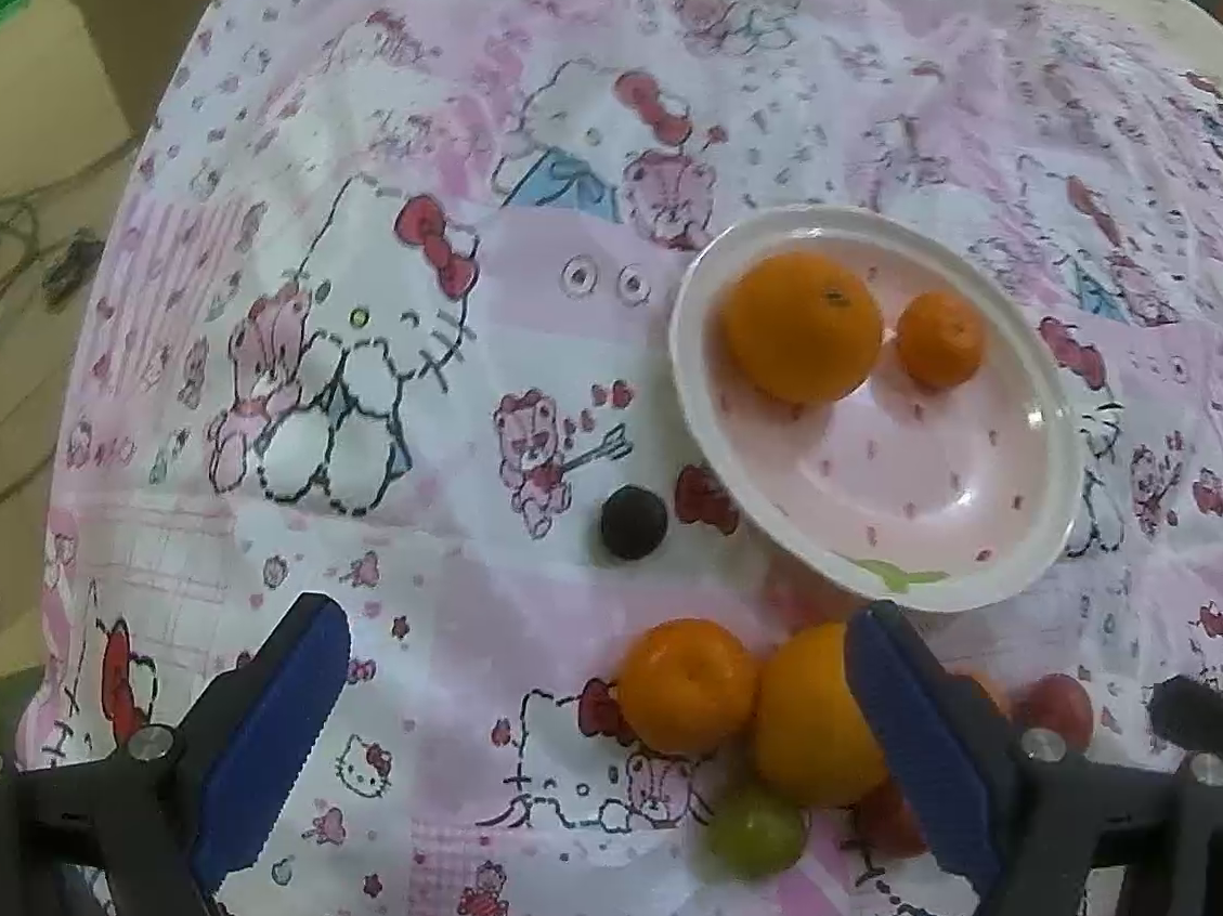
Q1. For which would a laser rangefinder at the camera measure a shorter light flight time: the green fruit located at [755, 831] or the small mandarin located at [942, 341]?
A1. the green fruit

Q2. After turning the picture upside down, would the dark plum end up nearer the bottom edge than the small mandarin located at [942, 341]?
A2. no

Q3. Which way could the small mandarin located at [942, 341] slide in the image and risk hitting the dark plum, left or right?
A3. left

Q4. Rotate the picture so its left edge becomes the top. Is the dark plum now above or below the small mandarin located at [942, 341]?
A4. above

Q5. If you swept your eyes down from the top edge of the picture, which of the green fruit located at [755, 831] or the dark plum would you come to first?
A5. the dark plum

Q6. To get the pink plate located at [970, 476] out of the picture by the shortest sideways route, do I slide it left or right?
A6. right

